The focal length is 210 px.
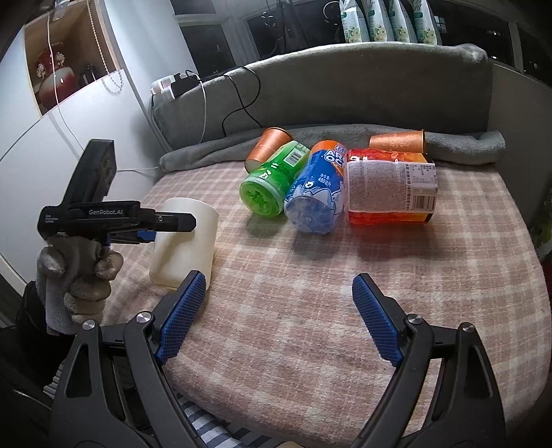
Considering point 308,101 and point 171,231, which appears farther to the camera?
point 308,101

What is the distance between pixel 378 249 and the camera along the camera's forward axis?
0.691ft

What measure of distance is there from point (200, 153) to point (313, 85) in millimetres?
323

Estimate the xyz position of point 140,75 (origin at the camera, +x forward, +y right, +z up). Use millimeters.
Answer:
(470, -446, 464)

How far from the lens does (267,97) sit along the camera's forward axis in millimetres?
386

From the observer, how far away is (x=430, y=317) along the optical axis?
0.447 ft

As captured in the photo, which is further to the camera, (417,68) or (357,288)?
(417,68)

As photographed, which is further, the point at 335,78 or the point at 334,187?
the point at 335,78

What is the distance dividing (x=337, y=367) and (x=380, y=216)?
15.0cm

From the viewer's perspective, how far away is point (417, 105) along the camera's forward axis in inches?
11.03

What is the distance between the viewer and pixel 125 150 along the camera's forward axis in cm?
50.0

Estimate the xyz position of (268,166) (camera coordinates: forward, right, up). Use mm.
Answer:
(285, -12, 70)

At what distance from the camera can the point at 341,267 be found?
0.211 m

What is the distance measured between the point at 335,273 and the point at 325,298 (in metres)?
0.030

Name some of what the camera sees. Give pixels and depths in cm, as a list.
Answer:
- green bottle (272,182): 26.4 cm
- blue bottle (317,196): 21.3 cm
- red-orange bottle (390,189): 18.1 cm
- grey blanket roll (345,134): 33.8 cm
- cup (188,237): 20.9 cm

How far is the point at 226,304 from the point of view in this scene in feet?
0.706

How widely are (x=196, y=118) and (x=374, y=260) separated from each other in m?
0.517

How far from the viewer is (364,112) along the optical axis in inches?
13.25
